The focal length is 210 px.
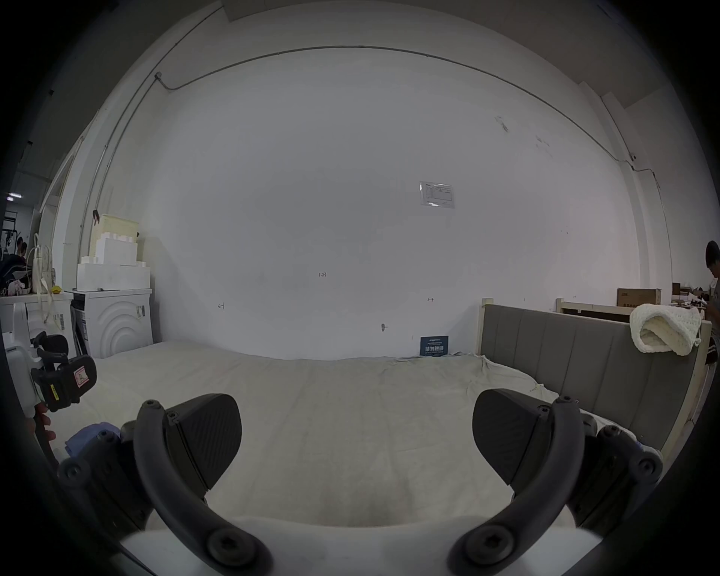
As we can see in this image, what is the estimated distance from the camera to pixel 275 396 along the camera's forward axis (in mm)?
660

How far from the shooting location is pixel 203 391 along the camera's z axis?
57.8 centimetres

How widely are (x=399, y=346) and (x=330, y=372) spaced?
43.9 centimetres

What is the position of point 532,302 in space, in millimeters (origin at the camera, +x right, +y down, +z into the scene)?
(1238, 97, 1209)

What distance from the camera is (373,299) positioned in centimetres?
117.0

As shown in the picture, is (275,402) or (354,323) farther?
(354,323)

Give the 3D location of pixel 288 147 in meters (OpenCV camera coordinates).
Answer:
(-0.461, -0.907, 1.130)

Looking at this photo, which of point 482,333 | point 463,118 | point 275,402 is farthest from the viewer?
point 463,118

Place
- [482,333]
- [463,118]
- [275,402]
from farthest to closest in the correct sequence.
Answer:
1. [463,118]
2. [482,333]
3. [275,402]

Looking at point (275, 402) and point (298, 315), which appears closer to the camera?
point (275, 402)

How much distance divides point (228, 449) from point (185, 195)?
1766mm

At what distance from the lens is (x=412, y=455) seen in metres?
0.397

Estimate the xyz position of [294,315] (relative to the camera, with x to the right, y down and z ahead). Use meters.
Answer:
(-0.371, 0.151, 1.150)

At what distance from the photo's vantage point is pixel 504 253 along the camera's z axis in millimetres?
1194

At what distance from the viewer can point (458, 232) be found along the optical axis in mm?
1183

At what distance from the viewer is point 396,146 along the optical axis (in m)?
1.156

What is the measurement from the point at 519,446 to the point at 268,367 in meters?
1.064

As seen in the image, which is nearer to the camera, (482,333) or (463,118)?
(482,333)

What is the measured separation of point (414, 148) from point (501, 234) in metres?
0.803

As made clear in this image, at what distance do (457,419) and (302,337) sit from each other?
2.917 ft

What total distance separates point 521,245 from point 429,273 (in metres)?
0.768

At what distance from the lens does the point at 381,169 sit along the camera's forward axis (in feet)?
3.793

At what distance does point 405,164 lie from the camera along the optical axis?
3.809 ft
